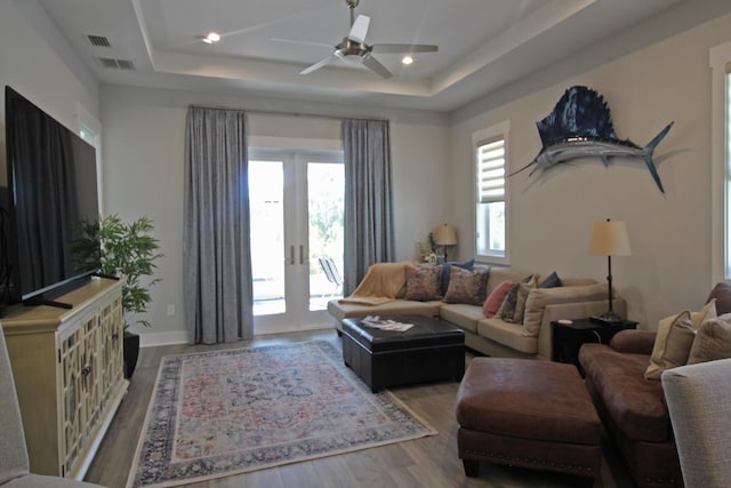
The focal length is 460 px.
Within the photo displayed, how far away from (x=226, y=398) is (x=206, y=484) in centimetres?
117

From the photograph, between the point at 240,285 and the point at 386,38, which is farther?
the point at 240,285

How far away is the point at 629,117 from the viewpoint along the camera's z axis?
3.77 metres

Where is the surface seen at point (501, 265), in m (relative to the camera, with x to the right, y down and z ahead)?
(1.58, 0.25, 5.37)

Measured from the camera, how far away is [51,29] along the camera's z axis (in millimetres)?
3420

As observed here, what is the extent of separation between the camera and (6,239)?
229cm

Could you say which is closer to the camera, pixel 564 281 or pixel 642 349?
pixel 642 349

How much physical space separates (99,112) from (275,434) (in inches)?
155

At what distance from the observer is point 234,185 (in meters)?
5.30

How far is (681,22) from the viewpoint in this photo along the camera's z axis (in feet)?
10.9

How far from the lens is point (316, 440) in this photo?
284 cm

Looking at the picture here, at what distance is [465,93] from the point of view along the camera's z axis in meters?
5.48

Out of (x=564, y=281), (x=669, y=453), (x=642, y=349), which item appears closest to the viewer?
(x=669, y=453)

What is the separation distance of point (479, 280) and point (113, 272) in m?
3.53

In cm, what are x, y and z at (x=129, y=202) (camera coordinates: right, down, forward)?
(-256, -45, 504)

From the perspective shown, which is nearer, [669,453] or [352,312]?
[669,453]

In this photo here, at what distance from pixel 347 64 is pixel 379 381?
339cm

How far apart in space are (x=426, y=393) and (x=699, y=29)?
3.23 m

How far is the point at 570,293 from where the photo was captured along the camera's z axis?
3729 mm

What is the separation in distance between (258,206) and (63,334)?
3591mm

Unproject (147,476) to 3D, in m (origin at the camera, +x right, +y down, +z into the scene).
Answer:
(-1.15, 1.22, 2.44)

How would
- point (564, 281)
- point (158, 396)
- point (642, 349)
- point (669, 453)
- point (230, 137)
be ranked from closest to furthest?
point (669, 453)
point (642, 349)
point (158, 396)
point (564, 281)
point (230, 137)

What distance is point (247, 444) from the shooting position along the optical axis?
9.20 ft
